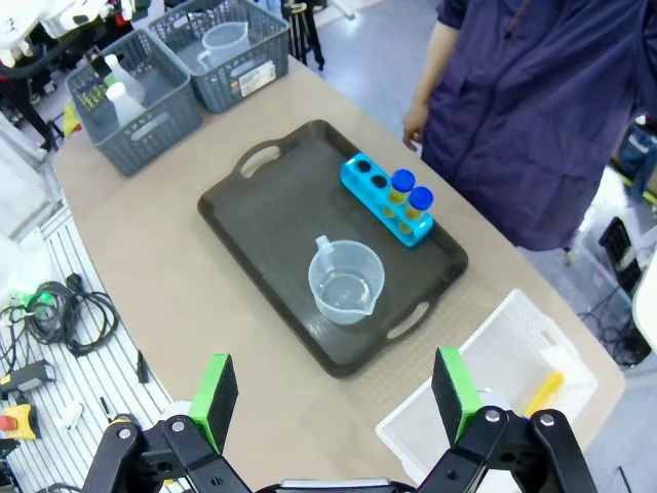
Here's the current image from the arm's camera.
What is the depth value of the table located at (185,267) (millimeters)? about 600 millimeters
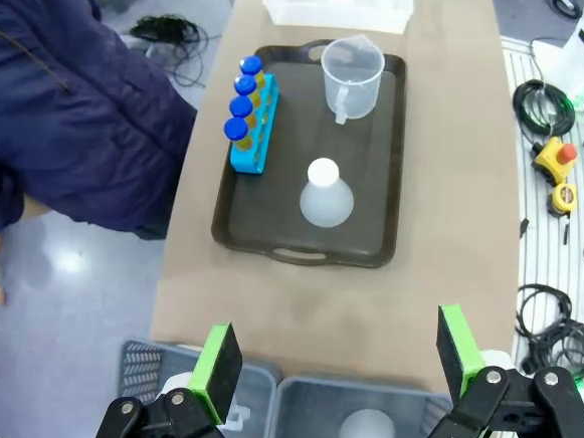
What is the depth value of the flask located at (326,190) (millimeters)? about 469 millimeters
